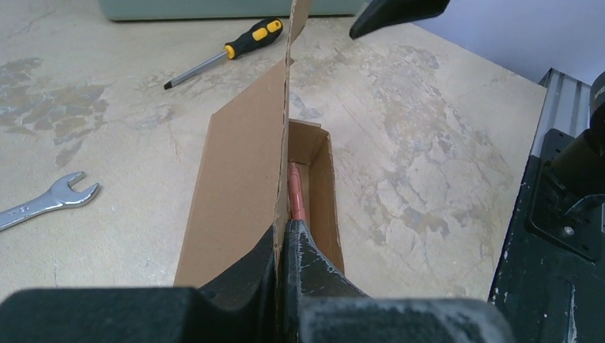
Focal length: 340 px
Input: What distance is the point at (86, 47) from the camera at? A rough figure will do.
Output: 16 inches
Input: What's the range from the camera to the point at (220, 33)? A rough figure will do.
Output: 19 inches
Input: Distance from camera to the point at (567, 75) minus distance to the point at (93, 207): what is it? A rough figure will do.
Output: 12 inches
